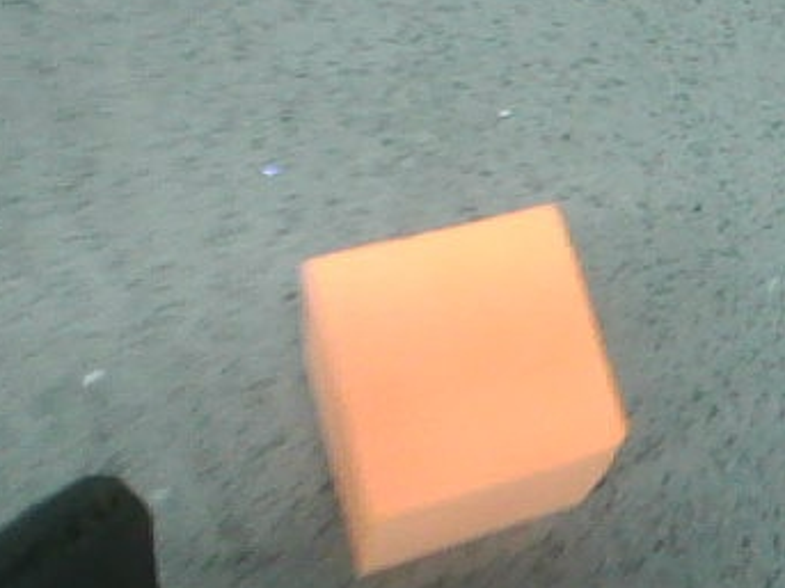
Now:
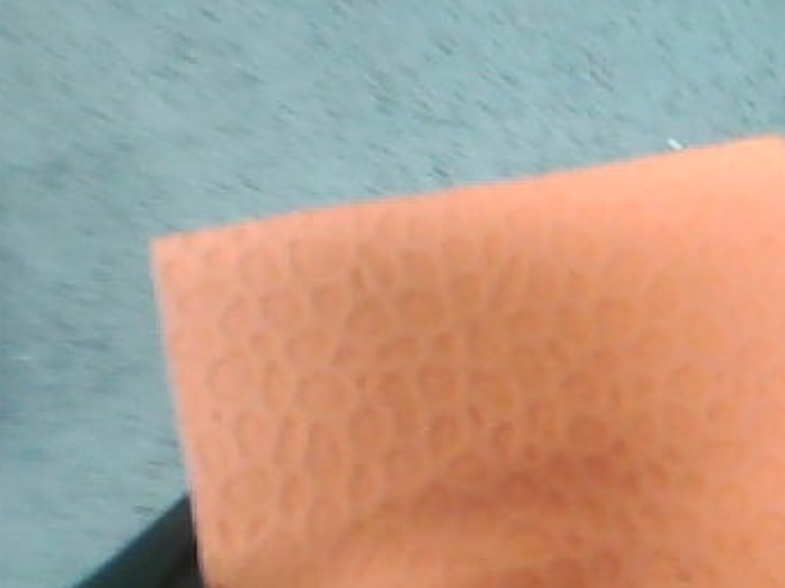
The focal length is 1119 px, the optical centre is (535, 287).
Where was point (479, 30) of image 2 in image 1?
out of view
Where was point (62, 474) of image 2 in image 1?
out of view
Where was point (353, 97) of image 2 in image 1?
[208, 44]
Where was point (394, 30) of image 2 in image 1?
out of view
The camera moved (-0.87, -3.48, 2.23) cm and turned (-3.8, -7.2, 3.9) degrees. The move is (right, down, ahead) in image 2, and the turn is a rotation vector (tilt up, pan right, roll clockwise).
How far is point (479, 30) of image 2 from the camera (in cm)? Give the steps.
Match in image 1: out of view, so can't triangulate
Depth by eye: about 31.9 cm
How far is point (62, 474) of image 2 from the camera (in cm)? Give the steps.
Match in image 1: out of view, so can't triangulate
Depth by eye: about 27.1 cm
